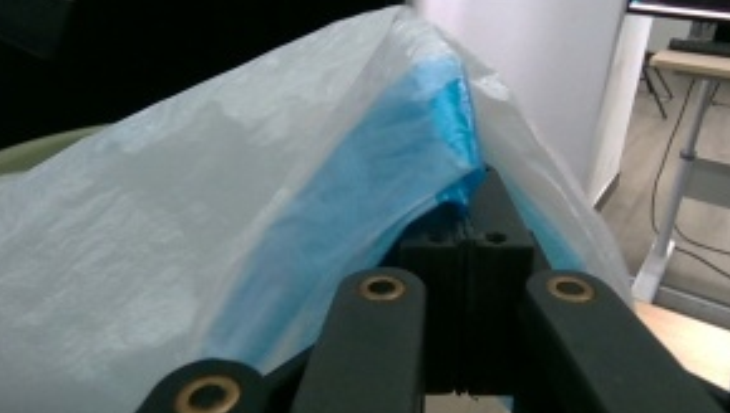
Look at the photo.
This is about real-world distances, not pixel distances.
Prompt: Say how far the point at [638, 99] is from the point at [706, 210]. Tell me briefly.
Response: They're about 1.98 metres apart.

Prompt: what depth is the point at [655, 268] at
Tell me briefly.
Response: Depth: 1.71 metres.

Prompt: Say whether the point at [721, 6] is located less than 1.2 metres from the camera that shot this.
Response: nope

Prompt: Give me the depth of the point at [706, 210]. Tell me briefly.
Response: The camera is 2.22 metres from the point at [706, 210].

Prompt: Give the depth of the point at [220, 49] relative to the camera. Tell me briefly.
Response: About 1.44 metres from the camera.

Prompt: How much distance separates the camera from the point at [723, 321]? Tell me briefly.
Response: Around 1.54 metres.

